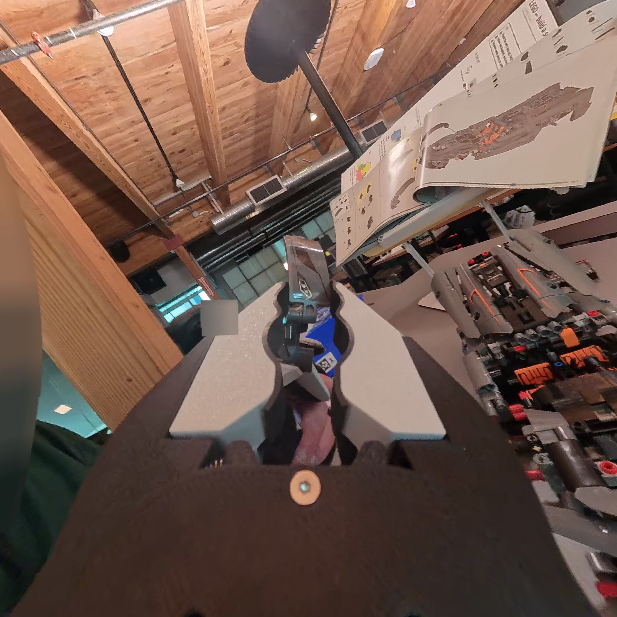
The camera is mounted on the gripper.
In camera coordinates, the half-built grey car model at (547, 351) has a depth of 0.214m.
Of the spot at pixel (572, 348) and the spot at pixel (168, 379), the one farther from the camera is the spot at pixel (572, 348).
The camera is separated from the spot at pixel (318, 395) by 0.216m.
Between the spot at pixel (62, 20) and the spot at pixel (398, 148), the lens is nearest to the spot at pixel (398, 148).
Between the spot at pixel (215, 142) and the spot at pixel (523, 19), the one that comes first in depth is the spot at pixel (523, 19).
